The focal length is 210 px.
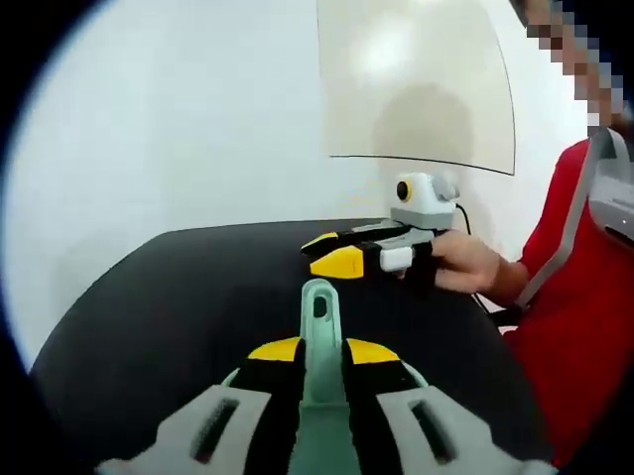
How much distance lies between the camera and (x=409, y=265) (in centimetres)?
18.9

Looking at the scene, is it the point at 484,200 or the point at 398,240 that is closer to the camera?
the point at 398,240

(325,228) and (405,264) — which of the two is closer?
(405,264)

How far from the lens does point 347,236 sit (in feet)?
0.81

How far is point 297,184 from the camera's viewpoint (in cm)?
48.1

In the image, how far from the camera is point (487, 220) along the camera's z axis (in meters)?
0.48

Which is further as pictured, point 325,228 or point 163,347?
point 325,228

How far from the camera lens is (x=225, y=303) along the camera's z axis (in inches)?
8.95

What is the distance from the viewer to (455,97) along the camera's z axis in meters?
0.35

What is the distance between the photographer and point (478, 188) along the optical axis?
448mm

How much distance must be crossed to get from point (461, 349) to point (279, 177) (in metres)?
0.47

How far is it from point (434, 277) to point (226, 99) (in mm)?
548

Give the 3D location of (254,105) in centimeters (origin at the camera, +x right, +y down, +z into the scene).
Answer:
(-14.5, -30.4, 39.9)

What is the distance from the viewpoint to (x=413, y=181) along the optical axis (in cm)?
21.0

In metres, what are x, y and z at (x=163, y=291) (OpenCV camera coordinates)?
(-0.232, 0.078, 0.246)

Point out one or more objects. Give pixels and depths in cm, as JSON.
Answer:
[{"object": "black tabletop", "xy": [179, 326], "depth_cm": 18.6}, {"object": "pale green dustpan", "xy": [319, 326], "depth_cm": 13.5}]

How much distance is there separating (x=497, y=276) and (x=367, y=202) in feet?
1.12

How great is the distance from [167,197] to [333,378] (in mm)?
639
